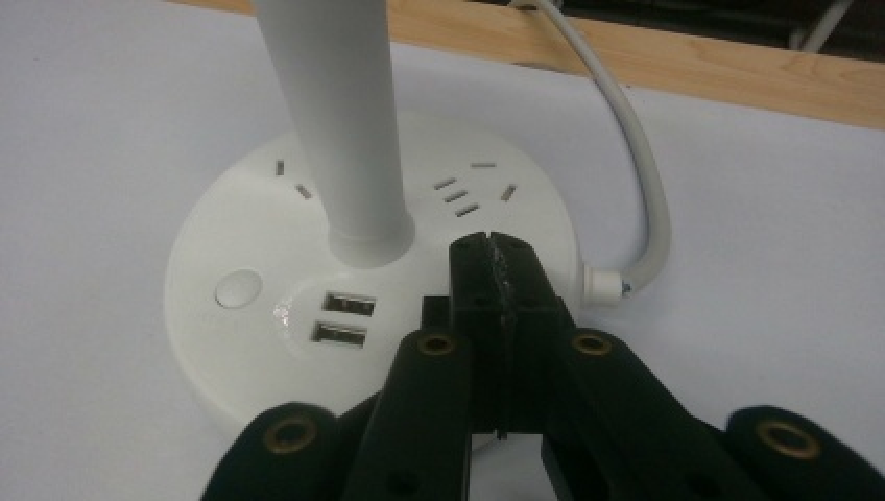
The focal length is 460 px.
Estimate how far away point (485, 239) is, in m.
0.103
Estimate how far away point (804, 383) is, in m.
0.134
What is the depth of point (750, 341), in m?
0.143
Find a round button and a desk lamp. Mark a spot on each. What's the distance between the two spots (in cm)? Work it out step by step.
Round button: pixel (238, 289), depth ~ 12.1 cm
Desk lamp: pixel (366, 314), depth ~ 11.6 cm
Offset in the image plane ~ 3.6 cm
Depth offset = 12.1 - 11.6 = 0.5 cm
Total distance = sqrt(offset in the image plane**2 + depth offset**2) = sqrt(3.6**2 + 0.5**2) = 3.6 cm
